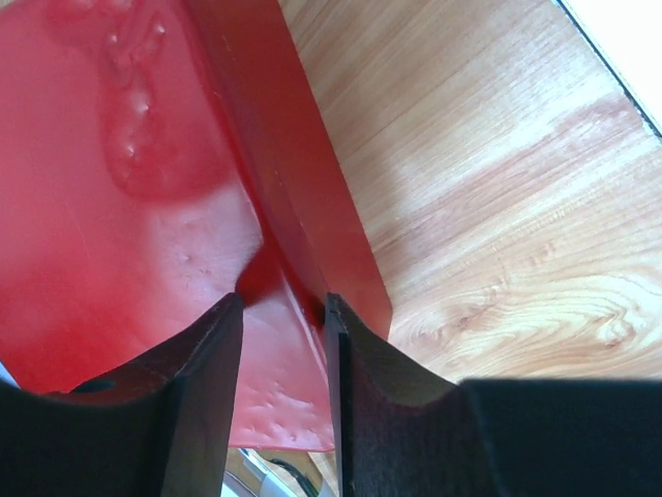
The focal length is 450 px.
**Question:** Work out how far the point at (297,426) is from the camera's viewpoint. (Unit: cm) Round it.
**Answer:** 17 cm

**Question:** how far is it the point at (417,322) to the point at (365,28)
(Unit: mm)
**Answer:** 138 mm

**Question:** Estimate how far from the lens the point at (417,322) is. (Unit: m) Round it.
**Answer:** 0.23 m

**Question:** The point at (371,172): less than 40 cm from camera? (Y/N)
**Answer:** Y

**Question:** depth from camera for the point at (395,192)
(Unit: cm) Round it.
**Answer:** 19 cm

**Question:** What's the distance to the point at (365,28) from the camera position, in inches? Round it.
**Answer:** 6 in

